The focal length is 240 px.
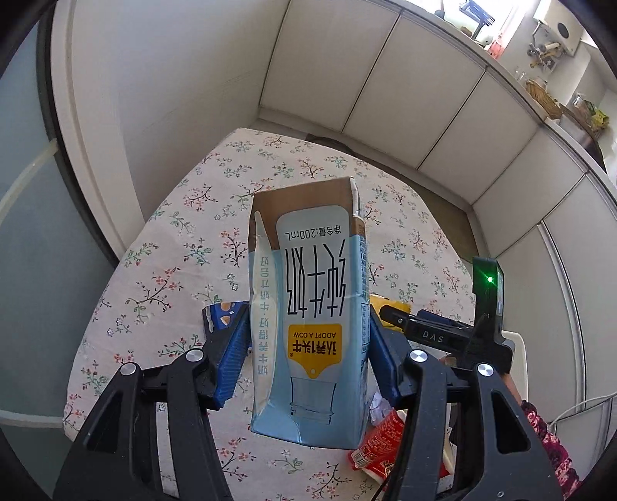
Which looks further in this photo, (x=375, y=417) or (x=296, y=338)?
(x=375, y=417)

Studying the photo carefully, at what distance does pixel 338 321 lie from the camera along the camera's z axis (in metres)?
0.089

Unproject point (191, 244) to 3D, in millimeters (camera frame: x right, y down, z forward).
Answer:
(-154, -9, 287)

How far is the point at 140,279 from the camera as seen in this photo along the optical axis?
0.785ft

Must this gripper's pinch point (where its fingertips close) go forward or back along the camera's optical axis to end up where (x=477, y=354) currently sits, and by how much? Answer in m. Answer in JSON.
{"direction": "forward", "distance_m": 0.030}

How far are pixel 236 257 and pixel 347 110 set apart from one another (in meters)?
0.864

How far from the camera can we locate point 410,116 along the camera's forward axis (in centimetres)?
81.3

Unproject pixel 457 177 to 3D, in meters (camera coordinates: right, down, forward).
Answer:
(0.735, -0.370, 0.969)

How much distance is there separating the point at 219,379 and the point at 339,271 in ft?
0.201

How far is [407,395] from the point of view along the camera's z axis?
0.062 metres

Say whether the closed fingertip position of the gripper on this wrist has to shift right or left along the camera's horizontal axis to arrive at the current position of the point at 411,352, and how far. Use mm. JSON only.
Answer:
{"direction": "right", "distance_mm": 38}

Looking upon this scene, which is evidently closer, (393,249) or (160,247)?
(160,247)

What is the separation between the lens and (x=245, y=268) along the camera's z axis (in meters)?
0.299

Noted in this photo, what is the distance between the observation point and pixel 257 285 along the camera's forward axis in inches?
4.18

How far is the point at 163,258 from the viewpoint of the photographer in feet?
0.866

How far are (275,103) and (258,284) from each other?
1.049 m

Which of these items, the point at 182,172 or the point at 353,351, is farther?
the point at 182,172

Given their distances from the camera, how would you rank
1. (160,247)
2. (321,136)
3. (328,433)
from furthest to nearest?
(321,136) → (160,247) → (328,433)

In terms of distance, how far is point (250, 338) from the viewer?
0.105 metres

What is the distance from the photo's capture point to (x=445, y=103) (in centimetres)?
71.1

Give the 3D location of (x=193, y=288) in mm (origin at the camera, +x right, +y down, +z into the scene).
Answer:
(-137, 44, 260)

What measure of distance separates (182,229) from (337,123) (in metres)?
0.878

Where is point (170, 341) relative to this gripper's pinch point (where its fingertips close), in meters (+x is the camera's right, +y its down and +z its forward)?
(-0.154, 0.066, 0.090)

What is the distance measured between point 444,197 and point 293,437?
130.9cm

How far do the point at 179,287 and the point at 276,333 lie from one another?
21.1cm

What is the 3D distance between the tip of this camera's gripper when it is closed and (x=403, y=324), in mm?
141

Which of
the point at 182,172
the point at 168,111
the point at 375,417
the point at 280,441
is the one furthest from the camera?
the point at 182,172
